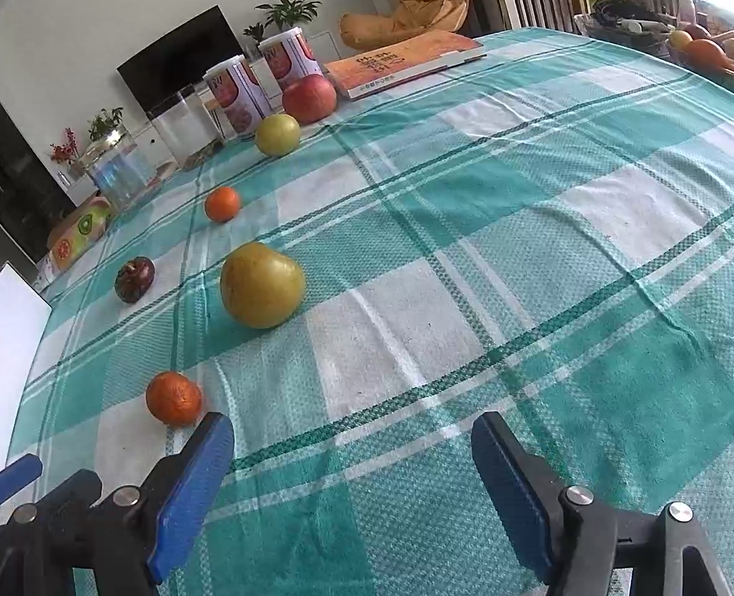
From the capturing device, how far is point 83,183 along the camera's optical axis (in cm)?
231.8

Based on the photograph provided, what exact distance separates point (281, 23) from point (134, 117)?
1286 millimetres

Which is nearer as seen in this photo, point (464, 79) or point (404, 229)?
point (404, 229)

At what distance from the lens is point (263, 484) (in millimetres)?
152

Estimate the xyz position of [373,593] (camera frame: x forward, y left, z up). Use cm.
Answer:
(10.8, -0.4, -10.6)

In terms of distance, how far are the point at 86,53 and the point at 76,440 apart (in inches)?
123.38

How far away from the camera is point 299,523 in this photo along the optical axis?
13.6cm

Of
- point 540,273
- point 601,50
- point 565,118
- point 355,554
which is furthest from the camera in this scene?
point 601,50

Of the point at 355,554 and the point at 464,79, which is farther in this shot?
the point at 464,79

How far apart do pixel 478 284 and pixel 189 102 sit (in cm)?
49.6

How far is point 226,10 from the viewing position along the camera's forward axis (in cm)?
202.0

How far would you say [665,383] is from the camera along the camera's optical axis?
120 mm

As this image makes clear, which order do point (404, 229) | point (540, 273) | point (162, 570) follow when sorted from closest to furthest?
point (162, 570) → point (540, 273) → point (404, 229)

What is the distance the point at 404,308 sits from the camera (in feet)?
0.644

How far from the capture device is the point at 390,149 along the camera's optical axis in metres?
0.316

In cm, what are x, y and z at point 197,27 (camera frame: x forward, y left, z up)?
(202.3, 116.0, 193.2)

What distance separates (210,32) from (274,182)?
267.0cm

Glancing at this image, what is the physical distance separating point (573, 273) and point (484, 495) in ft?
0.378

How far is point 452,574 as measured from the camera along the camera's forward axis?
106mm

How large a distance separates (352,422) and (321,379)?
0.031 m

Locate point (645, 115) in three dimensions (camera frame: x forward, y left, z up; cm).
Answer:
(24.5, -24.7, 16.4)

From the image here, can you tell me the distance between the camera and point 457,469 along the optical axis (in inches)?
5.22

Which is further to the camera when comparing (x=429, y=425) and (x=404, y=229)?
(x=404, y=229)
